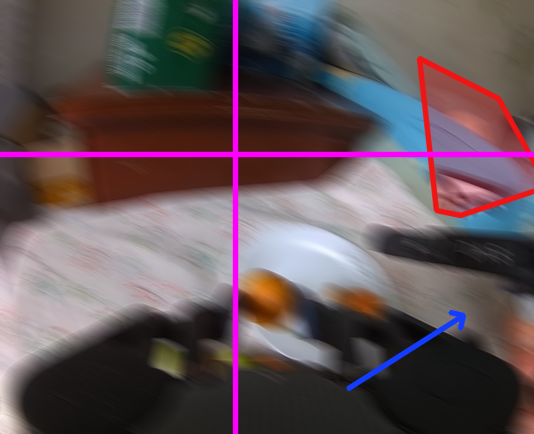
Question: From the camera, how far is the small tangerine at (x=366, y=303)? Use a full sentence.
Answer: From the viewpoint of this photo, the small tangerine at (x=366, y=303) is 0.277 metres away.

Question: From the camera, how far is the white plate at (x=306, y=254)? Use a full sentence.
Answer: Along the camera's viewing axis, the white plate at (x=306, y=254) is 0.355 metres out.

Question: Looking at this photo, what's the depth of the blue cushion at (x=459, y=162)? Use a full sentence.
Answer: The blue cushion at (x=459, y=162) has a depth from the camera of 0.303 metres.

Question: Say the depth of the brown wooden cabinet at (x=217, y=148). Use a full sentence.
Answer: In this image, the depth of the brown wooden cabinet at (x=217, y=148) is roughly 0.354 metres.

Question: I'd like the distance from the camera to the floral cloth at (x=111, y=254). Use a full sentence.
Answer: From where the picture was taken, the floral cloth at (x=111, y=254) is about 0.285 metres away.

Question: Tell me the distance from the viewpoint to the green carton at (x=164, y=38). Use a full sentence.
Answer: Seen from the camera, the green carton at (x=164, y=38) lies at a depth of 0.223 metres.

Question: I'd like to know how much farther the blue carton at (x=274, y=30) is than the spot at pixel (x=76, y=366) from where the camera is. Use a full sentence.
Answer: The range offset of the blue carton at (x=274, y=30) beyond the spot at pixel (x=76, y=366) is 0.408 metres.

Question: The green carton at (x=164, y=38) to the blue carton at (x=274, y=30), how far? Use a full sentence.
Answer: Taking depth into account, the green carton at (x=164, y=38) and the blue carton at (x=274, y=30) are 0.332 metres apart.

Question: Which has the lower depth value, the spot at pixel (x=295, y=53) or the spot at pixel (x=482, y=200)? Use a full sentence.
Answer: Looking at the spot at pixel (x=295, y=53) and the spot at pixel (x=482, y=200), the camera sits closer to the spot at pixel (x=482, y=200).

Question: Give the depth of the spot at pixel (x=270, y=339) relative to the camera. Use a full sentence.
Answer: The distance from the camera to the spot at pixel (x=270, y=339) comes out to 0.237 metres.

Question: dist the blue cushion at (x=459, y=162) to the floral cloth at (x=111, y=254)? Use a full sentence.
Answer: A straight line from the blue cushion at (x=459, y=162) to the floral cloth at (x=111, y=254) would be 0.485 metres long.

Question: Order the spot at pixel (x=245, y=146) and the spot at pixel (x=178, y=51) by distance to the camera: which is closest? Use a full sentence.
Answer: Of the spot at pixel (x=245, y=146) and the spot at pixel (x=178, y=51), the lower depth value goes to the spot at pixel (x=178, y=51).

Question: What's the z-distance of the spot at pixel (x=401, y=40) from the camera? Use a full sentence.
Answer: From where the picture was taken, the spot at pixel (x=401, y=40) is about 0.734 metres away.

